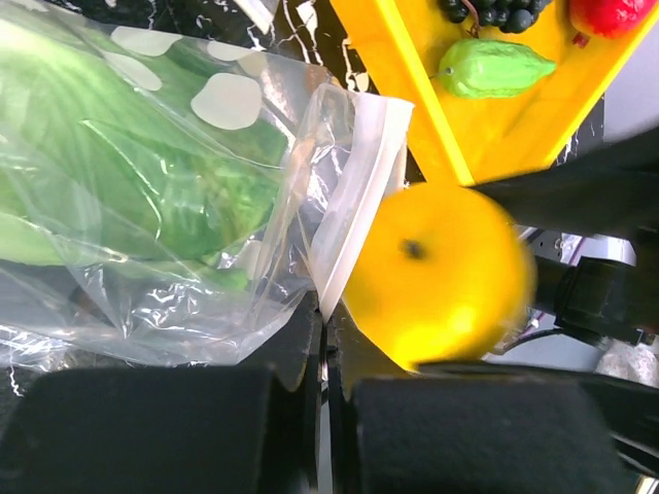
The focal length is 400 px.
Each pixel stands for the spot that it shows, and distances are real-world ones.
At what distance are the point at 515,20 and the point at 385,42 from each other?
0.154 meters

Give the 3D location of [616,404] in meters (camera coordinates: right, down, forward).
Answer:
(0.078, 0.042, 0.109)

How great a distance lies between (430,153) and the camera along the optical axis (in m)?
0.323

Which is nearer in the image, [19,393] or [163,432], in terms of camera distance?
[163,432]

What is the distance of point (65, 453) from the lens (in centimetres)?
2.9

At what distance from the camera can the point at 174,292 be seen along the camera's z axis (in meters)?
0.229

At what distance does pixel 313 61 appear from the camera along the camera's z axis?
28.2 cm

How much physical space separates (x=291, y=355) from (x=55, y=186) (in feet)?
0.596

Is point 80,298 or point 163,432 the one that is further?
point 80,298

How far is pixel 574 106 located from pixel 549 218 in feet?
0.995

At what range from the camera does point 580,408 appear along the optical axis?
3.2cm

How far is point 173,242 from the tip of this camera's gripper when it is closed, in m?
0.113

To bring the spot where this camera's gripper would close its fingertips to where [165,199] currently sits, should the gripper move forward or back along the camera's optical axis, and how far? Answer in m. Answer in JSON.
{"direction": "forward", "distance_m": 0.064}

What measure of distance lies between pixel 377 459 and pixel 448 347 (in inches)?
4.65

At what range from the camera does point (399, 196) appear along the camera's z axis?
0.170 metres

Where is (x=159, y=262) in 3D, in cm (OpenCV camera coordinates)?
(-9.5, 0.7, 22.2)

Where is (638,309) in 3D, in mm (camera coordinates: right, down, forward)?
(123, 23, 159)

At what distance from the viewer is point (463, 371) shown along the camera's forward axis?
0.140 meters

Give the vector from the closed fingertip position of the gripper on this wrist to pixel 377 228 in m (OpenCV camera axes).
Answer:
(0.021, -0.028, 0.016)

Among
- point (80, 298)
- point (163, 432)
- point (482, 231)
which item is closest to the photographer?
point (163, 432)

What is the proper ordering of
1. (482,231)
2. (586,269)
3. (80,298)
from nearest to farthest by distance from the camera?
(482,231)
(80,298)
(586,269)

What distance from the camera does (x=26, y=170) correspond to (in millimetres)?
193

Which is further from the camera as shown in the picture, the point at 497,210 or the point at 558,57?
the point at 558,57

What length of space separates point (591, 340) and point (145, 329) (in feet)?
1.341

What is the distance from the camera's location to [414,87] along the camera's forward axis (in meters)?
0.266

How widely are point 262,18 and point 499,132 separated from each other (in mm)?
287

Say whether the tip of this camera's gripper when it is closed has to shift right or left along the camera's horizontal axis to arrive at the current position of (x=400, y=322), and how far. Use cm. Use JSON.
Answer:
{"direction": "right", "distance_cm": 2.7}
